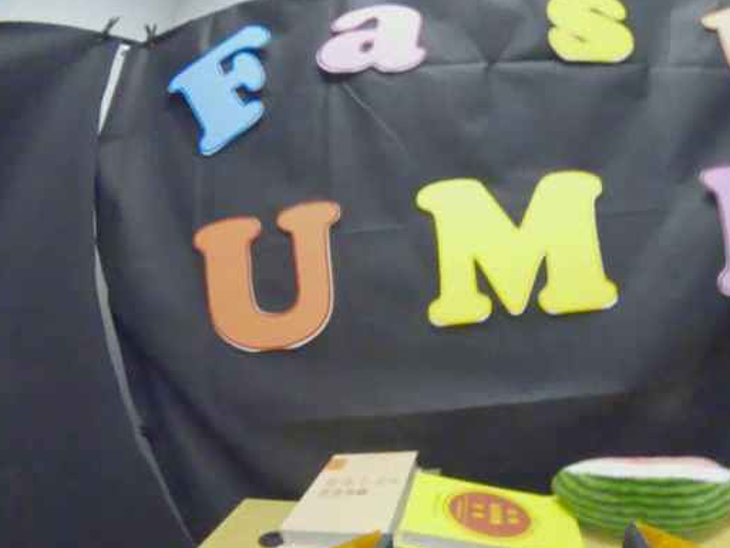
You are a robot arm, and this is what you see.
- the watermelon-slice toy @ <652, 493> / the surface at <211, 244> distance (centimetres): 98.6
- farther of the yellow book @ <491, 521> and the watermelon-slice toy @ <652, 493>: yellow book
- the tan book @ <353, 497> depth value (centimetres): 61.1
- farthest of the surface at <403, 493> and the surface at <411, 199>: surface at <411, 199>
